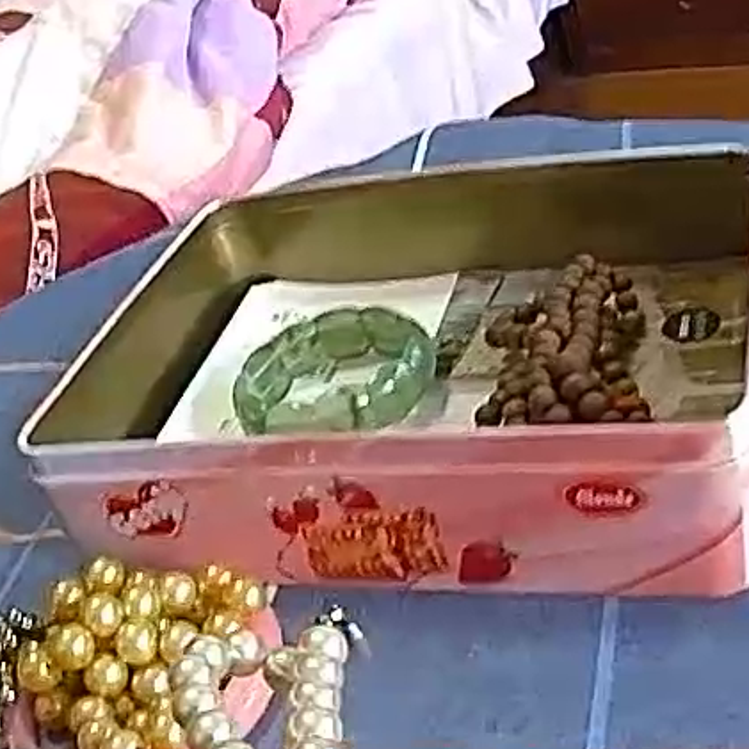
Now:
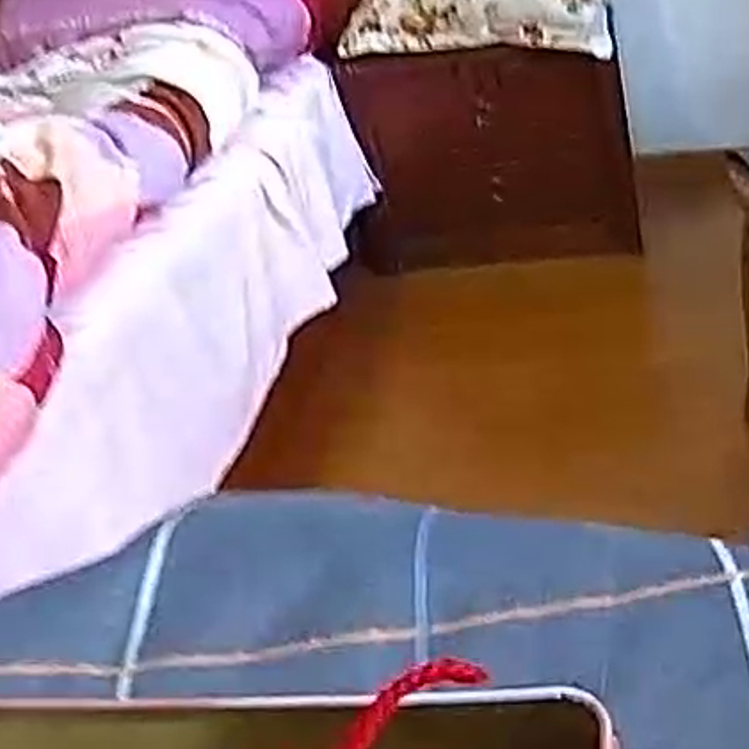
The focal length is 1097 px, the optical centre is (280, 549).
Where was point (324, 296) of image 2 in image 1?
[524, 82]
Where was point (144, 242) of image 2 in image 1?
[357, 20]
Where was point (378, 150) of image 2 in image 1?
out of view
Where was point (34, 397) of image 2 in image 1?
[272, 131]
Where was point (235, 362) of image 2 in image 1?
hidden
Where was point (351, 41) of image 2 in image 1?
out of view
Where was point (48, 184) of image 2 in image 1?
out of view
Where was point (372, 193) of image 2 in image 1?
out of view
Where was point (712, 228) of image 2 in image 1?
out of view
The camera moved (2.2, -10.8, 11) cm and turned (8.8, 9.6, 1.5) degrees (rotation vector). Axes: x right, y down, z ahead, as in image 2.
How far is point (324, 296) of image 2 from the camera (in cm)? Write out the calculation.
Same point in image 1: (524, 82)
Lens distortion: too large to triangulate
Depth ≈ 166.7 cm
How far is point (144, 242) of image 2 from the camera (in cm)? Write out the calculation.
Same point in image 1: (357, 20)
Lens distortion: too large to triangulate
Depth ≈ 123.3 cm
